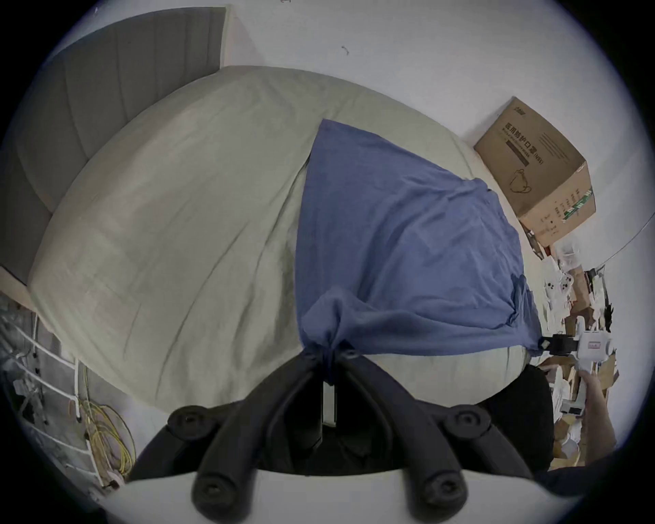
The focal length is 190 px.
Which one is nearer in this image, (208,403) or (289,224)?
(208,403)

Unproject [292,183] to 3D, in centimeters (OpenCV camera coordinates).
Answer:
(-5.0, -11.2, 25.6)

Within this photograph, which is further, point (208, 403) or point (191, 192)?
point (191, 192)

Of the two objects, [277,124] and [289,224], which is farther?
[277,124]

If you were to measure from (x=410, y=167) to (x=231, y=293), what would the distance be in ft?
1.325

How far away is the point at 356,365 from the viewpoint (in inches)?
3.04

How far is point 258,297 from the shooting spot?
187 mm

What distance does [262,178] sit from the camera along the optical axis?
0.811 feet

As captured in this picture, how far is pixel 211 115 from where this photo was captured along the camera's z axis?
0.956 ft

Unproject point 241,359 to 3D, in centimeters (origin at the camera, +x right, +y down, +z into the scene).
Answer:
(-8.1, 9.1, 15.7)

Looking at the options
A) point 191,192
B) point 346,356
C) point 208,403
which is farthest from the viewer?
point 191,192

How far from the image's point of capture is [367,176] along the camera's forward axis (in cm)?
30.6

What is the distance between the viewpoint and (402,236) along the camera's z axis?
0.257m

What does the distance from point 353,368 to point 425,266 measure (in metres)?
0.221

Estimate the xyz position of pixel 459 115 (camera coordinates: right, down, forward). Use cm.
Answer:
(73.5, -82.5, 70.6)

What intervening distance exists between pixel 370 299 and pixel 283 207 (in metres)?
0.155

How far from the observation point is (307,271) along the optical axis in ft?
0.668

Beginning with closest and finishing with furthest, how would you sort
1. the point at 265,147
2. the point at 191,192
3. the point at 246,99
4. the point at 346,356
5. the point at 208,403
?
the point at 346,356 → the point at 208,403 → the point at 191,192 → the point at 265,147 → the point at 246,99

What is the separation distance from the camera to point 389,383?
0.065 metres

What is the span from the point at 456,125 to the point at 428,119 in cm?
24.8

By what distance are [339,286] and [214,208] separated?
0.590ft

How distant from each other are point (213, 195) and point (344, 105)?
489 mm

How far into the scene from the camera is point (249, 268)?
196mm
